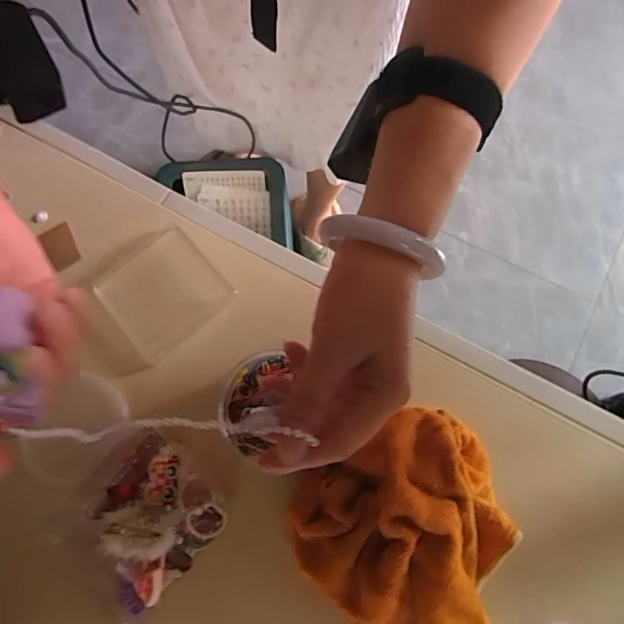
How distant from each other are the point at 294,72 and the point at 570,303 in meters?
0.751

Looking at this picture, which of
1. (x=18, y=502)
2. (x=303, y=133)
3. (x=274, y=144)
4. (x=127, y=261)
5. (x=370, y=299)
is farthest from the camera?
(x=274, y=144)

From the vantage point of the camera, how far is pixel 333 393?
236 millimetres

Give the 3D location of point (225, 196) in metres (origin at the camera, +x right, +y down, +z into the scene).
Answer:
(-0.148, -0.200, 0.783)

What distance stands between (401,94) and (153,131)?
103.6cm

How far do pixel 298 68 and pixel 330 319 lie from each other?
484 millimetres

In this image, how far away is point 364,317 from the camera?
233 millimetres

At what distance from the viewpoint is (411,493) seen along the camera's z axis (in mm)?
326

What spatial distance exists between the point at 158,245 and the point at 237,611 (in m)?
0.327

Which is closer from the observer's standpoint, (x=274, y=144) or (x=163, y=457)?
(x=163, y=457)

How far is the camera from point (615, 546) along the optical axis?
367mm

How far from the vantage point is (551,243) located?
1039 mm

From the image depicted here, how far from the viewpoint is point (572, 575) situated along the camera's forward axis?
1.198ft

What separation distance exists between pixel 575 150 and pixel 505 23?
3.352ft

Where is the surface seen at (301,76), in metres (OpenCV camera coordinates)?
(-0.014, -0.315, 0.598)

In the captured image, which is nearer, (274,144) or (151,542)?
(151,542)

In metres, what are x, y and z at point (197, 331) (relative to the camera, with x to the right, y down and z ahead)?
(-0.099, 0.015, 0.407)

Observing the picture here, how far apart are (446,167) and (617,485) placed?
29.2cm

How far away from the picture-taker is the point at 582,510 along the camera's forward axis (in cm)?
37.8

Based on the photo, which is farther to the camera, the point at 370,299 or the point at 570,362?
the point at 570,362

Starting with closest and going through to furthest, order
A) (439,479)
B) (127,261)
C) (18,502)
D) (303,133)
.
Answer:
(439,479) < (127,261) < (18,502) < (303,133)

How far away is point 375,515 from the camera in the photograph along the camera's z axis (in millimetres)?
337

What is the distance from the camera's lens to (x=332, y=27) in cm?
48.6
